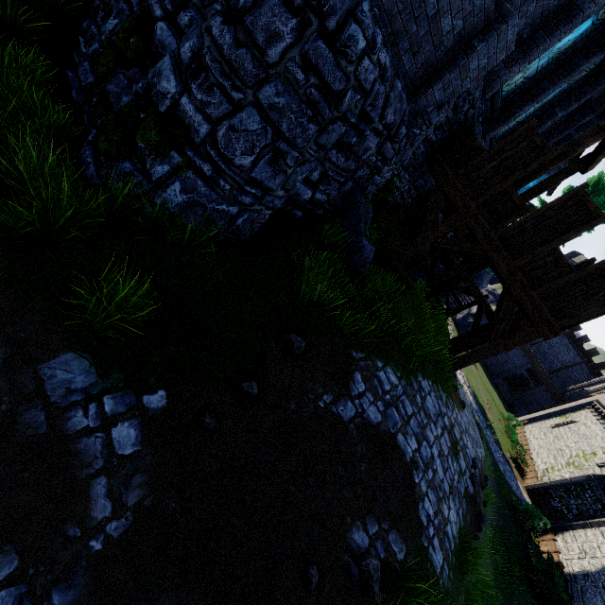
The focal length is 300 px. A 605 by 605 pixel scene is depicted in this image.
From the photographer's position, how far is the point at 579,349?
43.8m

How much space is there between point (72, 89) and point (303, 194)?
14.9 feet

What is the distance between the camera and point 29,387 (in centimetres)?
280

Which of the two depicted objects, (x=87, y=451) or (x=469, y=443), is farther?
(x=469, y=443)

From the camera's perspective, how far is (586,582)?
15.6 m

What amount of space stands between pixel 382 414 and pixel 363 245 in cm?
398

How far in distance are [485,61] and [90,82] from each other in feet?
25.4

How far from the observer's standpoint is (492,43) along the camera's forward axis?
595cm

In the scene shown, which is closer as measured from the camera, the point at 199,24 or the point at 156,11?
the point at 199,24

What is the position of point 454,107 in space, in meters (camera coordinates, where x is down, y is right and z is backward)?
(-4.75, 3.70, -7.37)

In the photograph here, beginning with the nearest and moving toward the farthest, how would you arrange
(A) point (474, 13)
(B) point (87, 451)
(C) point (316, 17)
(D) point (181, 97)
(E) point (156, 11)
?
(B) point (87, 451) < (C) point (316, 17) < (D) point (181, 97) < (E) point (156, 11) < (A) point (474, 13)

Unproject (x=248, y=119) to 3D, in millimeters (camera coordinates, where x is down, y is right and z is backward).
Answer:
(-2414, -717, -3992)

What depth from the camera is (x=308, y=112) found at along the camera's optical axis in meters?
4.18

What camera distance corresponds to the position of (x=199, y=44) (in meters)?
3.94

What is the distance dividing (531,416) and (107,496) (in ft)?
143

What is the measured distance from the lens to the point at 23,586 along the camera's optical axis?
2.23 meters

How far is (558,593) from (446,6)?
23.2m

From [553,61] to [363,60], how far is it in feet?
32.5

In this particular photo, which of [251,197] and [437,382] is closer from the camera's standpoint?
[251,197]

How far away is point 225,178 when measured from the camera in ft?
14.3

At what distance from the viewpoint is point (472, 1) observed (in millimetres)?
5195

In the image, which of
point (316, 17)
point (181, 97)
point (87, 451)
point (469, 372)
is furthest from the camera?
point (469, 372)

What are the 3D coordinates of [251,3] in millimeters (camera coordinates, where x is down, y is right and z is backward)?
(-3684, -623, -3725)
